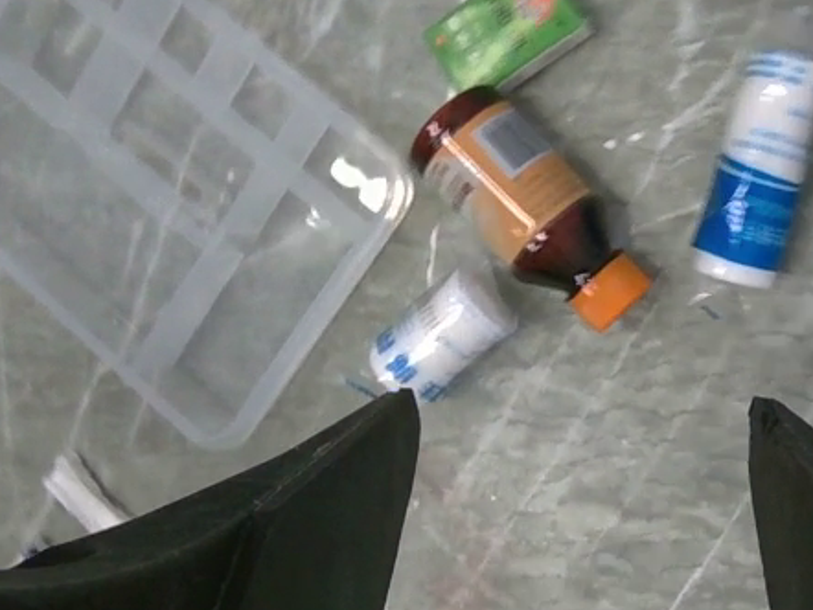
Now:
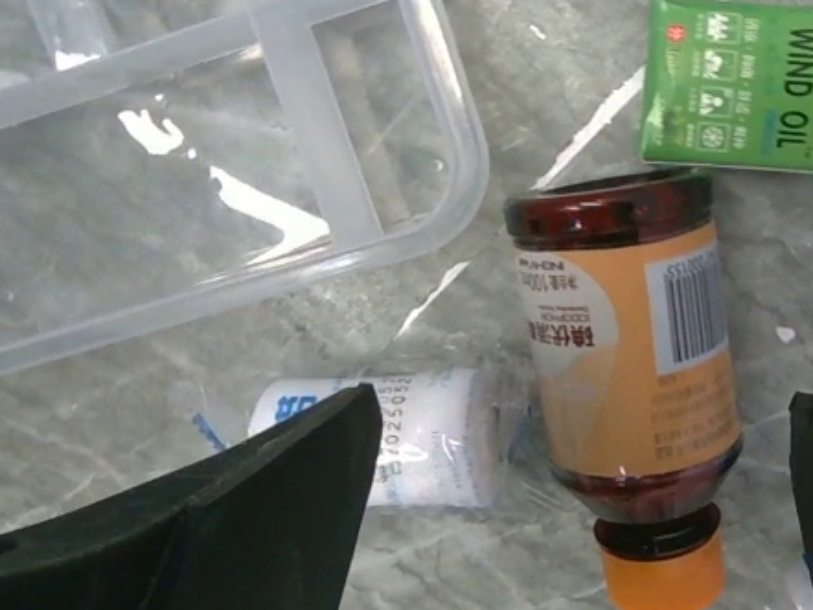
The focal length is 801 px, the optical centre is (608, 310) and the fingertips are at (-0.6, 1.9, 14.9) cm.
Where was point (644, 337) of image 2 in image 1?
[492, 166]
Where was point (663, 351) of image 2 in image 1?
[506, 167]
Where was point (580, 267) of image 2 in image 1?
[444, 155]
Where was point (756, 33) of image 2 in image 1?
[472, 14]
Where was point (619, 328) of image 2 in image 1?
[478, 170]
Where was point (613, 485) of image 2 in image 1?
[529, 251]
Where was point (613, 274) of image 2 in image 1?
[458, 146]
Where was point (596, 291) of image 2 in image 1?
[457, 161]
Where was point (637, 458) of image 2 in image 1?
[528, 229]
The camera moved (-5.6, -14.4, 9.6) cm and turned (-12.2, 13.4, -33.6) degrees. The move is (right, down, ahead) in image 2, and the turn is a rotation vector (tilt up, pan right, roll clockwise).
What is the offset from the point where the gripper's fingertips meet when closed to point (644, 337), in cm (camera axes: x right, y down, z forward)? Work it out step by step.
Match in image 1: (492, 166)
Lens distortion: small
Without the rotation = (492, 166) rotated by (12.2, -13.4, 33.6) degrees = (453, -127)
Parallax in y = -127 - 337 = -464 px
Pixels from centre = -127 - 310 = -437 px
Depth = (focal length × move down - pixels from centre × move ahead) / parallax = (801 × (-14.4) - (-437) × 9.6) / (-464) = (-11534.4 - (-4195.2)) / (-464) = -7339.2 / (-464) = 15.8 cm
Right of the camera = (x - centre x) × depth / focal length = (644 - 608) × 15.8 / 801 = 0.7 cm
Down from the camera = (y - centre y) × depth / focal length = (337 - 310) × 15.8 / 801 = 0.5 cm
Offset = (right, down, depth) - fingertips = (0.7, 0.5, 15.8) - (-0.6, 1.9, 14.9) = (1.3, -1.4, 0.9) cm
If I closed now, would that point be between the fingertips? no
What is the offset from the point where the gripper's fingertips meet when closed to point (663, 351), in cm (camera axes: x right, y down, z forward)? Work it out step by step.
Match in image 1: (506, 167)
Lens distortion: small
Without the rotation = (506, 167) rotated by (12.2, -13.4, 33.6) degrees = (466, -116)
Parallax in y = -116 - 351 = -467 px
Pixels from centre = -116 - 310 = -426 px
Depth = (focal length × move down - pixels from centre × move ahead) / parallax = (801 × (-14.4) - (-426) × 9.6) / (-467) = (-11534.4 - (-4089.6)) / (-467) = -7444.8 / (-467) = 15.9 cm
Right of the camera = (x - centre x) × depth / focal length = (663 - 608) × 15.9 / 801 = 1.1 cm
Down from the camera = (y - centre y) × depth / focal length = (351 - 310) × 15.9 / 801 = 0.8 cm
Offset = (right, down, depth) - fingertips = (1.1, 0.8, 15.9) - (-0.6, 1.9, 14.9) = (1.7, -1.1, 1.0) cm
If I closed now, would that point be between the fingertips? maybe
